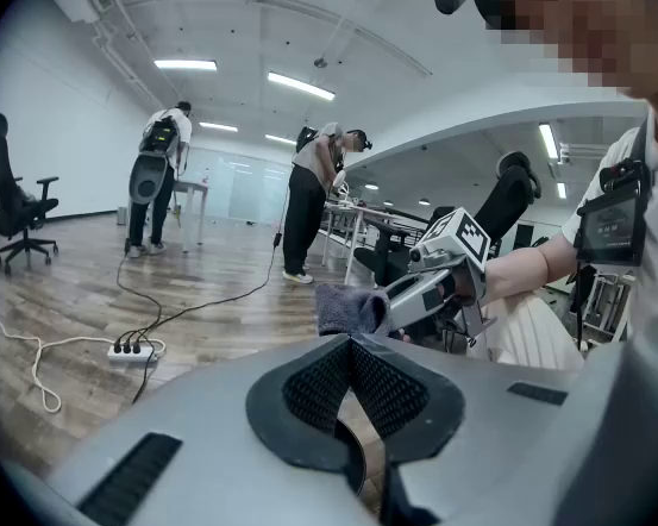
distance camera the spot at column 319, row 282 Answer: 175 centimetres
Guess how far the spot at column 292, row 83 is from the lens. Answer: 215 centimetres
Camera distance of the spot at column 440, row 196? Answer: 453 centimetres
